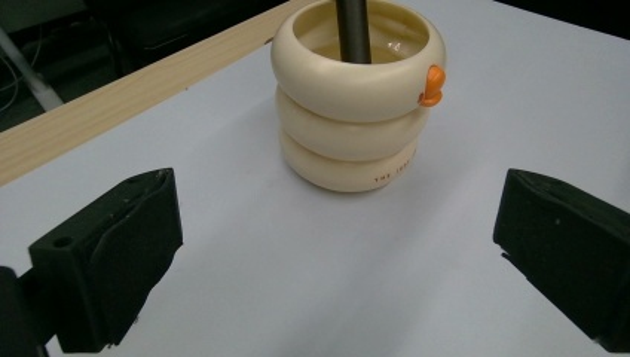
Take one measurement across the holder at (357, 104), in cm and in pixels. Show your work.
True span ≈ 9.8 cm
Edge pixels: (277, 96), (442, 96)
Span in the image = 442 - 277 = 165 px
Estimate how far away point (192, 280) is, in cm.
19.0
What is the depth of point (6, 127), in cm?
123.3
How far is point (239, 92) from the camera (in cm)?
30.3
